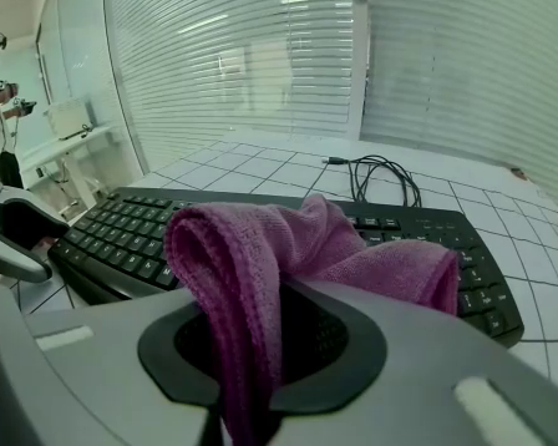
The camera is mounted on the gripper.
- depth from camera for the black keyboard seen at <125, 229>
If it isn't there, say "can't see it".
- 15.8 cm.
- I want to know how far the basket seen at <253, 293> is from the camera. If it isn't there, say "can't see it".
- can't see it
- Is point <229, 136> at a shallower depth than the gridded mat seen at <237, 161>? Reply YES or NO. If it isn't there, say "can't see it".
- NO.
